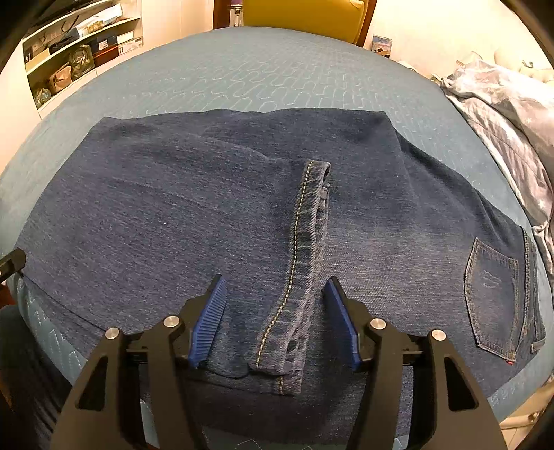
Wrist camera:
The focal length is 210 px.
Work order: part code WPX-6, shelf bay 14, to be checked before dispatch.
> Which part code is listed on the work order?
The part code listed is WPX-6.
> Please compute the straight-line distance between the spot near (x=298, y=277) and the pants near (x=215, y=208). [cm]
7.1
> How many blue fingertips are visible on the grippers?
Two
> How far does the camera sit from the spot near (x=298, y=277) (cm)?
11.8
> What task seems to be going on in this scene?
The grippers seem to be folding or straightening a garment on a padded surface.
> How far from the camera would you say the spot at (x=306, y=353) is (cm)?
9.9
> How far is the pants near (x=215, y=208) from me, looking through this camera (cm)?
13.9
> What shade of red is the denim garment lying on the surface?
It's dark blue, not red.
